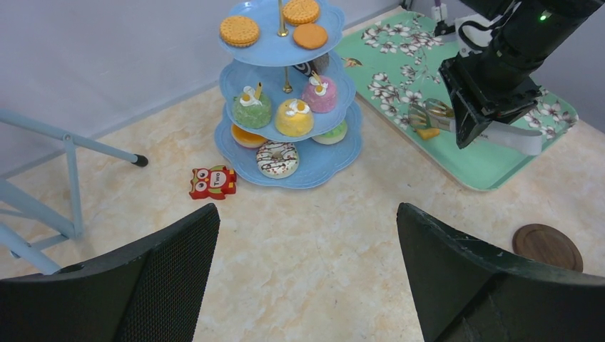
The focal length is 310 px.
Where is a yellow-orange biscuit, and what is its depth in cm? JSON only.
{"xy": [309, 35], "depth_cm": 37.5}
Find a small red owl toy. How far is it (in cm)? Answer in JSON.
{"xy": [212, 182], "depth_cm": 48.7}
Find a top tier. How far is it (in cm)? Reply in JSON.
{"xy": [274, 51], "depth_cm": 36.9}
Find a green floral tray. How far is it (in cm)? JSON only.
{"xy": [394, 53], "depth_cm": 68.4}
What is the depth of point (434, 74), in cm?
64.6
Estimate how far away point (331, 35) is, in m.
0.377
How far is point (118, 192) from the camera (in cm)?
49.8
